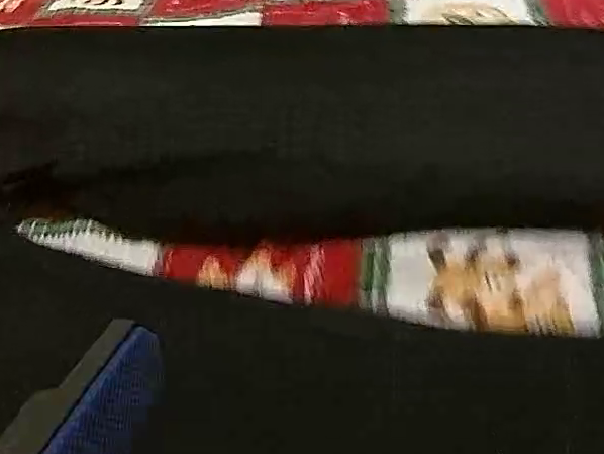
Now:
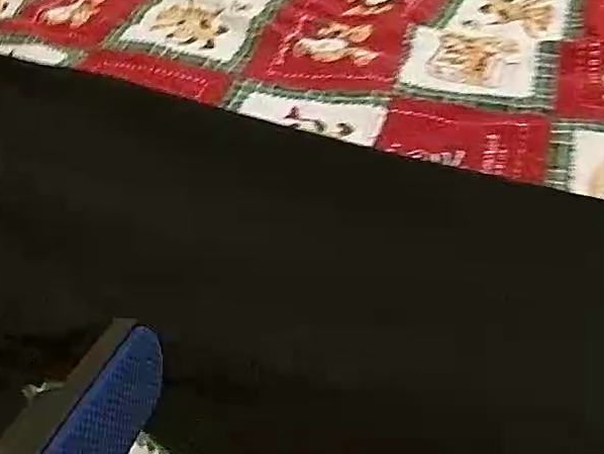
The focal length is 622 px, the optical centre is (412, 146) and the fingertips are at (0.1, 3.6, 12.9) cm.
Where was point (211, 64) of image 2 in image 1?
[123, 12]
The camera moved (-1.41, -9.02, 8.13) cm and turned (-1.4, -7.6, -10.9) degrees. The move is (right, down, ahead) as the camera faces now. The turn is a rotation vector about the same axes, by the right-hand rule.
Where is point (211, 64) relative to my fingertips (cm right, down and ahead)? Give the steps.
Same point in image 1: (123, 12)
Lens distortion: too large to triangulate
Depth ~ 33.5 cm
Right of the camera ~ -11.3 cm
Down from the camera ~ -4.6 cm
From the fingertips = (right, down, depth) - fingertips = (-11.3, -4.6, 33.5) - (0.1, 3.6, 12.9) = (-11.4, -8.2, 20.6) cm
Would the fingertips close on that exact spot? no
